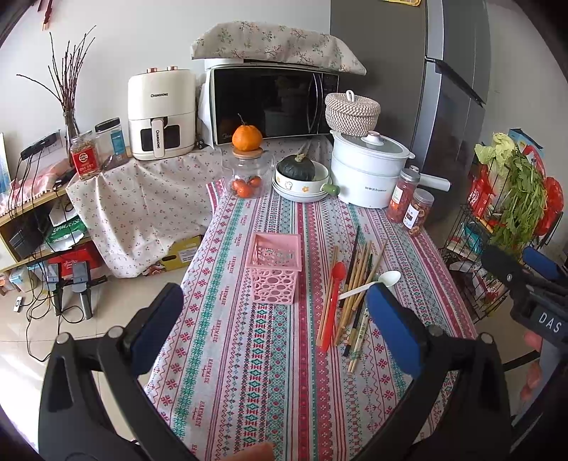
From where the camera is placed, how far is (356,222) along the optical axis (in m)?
0.535

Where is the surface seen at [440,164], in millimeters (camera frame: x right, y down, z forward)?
(689, -245, 686)

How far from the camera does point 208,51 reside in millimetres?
395

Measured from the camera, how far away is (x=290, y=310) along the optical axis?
13.50 inches

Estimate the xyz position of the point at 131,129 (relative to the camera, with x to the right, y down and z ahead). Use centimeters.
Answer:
(-45.3, -29.6, 53.7)

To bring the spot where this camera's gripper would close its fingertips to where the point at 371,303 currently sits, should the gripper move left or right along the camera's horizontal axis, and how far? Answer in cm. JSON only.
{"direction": "right", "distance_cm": 4.9}

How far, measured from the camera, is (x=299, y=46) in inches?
19.78

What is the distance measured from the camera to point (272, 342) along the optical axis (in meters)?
0.296

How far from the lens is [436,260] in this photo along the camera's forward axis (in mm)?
423

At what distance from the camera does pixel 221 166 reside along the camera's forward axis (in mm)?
704

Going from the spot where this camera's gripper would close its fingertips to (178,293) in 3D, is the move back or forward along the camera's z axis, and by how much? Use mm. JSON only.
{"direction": "back", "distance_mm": 35}

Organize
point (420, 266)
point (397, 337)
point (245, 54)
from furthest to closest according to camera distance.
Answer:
point (245, 54) > point (420, 266) > point (397, 337)

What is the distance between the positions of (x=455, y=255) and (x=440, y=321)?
0.346 metres

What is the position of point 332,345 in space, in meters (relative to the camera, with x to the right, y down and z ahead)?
(0.090, 0.188, 0.290)

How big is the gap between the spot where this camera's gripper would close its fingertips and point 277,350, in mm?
217

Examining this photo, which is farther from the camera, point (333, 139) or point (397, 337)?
point (333, 139)

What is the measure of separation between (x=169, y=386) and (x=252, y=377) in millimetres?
120

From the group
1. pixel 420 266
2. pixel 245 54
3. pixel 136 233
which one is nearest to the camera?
pixel 420 266

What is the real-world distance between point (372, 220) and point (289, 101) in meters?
0.455

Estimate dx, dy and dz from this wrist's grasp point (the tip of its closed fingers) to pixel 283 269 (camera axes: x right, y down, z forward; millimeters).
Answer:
(12, 28, 162)

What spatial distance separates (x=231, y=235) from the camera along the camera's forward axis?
0.480 m

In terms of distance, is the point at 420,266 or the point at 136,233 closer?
the point at 420,266

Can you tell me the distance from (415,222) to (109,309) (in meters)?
1.022

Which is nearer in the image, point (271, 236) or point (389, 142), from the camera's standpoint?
point (271, 236)

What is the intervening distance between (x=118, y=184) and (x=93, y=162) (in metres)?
0.118

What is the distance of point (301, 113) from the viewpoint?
2.237 feet

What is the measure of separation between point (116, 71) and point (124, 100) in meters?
0.139
